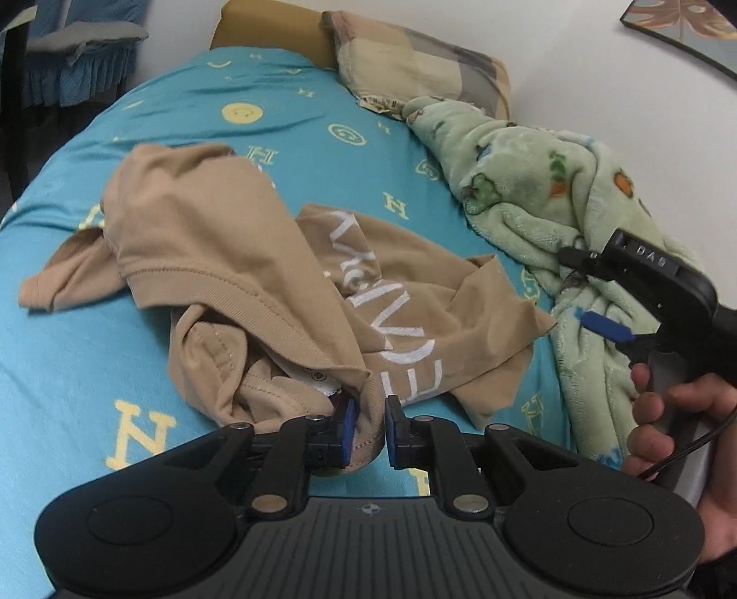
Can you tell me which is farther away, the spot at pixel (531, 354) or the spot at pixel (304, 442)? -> the spot at pixel (531, 354)
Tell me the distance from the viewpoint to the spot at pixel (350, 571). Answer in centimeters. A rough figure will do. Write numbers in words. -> four centimetres
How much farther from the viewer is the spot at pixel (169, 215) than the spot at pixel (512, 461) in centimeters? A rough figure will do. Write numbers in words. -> eight centimetres
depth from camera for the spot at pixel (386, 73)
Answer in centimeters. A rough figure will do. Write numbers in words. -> seventy-four centimetres
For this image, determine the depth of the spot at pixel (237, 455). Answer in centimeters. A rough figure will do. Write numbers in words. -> eight centimetres
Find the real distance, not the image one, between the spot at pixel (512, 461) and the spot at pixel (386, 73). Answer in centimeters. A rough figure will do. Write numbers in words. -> ninety-seven centimetres
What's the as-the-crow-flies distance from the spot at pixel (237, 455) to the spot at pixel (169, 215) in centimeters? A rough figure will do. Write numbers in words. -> fourteen centimetres
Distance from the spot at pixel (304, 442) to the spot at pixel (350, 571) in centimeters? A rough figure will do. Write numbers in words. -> five centimetres
